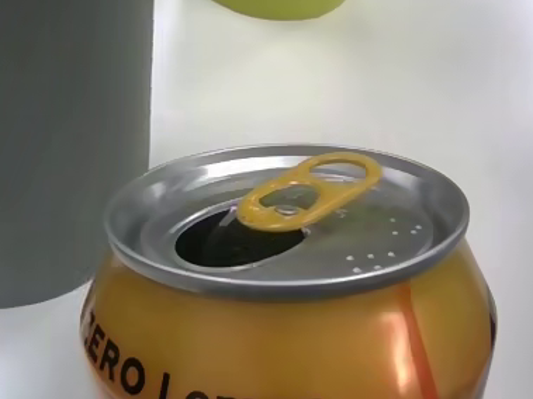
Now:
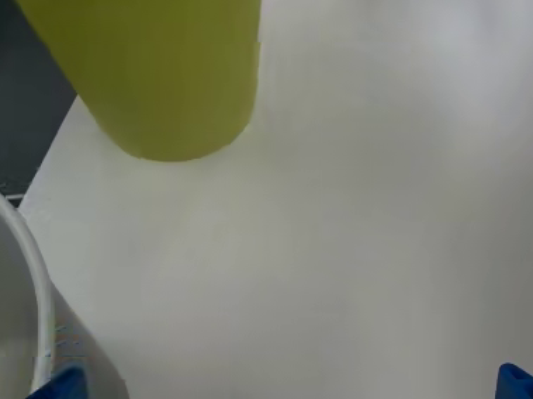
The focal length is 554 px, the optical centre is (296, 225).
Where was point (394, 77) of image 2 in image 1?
[486, 16]
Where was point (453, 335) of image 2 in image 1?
[514, 236]
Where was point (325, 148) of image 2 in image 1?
[406, 48]
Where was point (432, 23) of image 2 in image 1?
out of view
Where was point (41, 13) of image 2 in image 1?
out of view
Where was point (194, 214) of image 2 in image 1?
[257, 62]
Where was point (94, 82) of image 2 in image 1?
out of view
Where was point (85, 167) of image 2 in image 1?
out of view
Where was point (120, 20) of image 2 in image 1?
out of view
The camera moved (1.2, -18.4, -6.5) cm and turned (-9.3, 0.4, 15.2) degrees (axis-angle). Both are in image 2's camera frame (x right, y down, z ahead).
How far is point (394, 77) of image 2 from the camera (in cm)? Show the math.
Match in image 1: (486, 16)
Lens distortion: small
Without the rotation = (486, 16) rotated by (9.3, -0.4, -15.2) degrees = (419, -140)
Shift in y = -140 - 77 = -217 px
Pixels from centre = -140 - 225 = -365 px
Depth = (focal length · move down - pixels from centre · move ahead) / shift = (554 · (-18.4) - (-365) · (-6.5)) / (-217) = (-10193.6 - 2372.5) / (-217) = -12566.1 / (-217) = 57.9 cm
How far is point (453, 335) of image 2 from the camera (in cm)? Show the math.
Match in image 1: (514, 236)
Lens distortion: small
Without the rotation = (514, 236) rotated by (9.3, -0.4, -15.2) degrees = (497, 88)
Shift in y = 88 - 335 = -247 px
Pixels from centre = 88 - 225 = -137 px
Depth = (focal length · move down - pixels from centre · move ahead) / shift = (554 · (-18.4) - (-137) · (-6.5)) / (-247) = (-10193.6 - 890.5) / (-247) = -11084.1 / (-247) = 44.9 cm
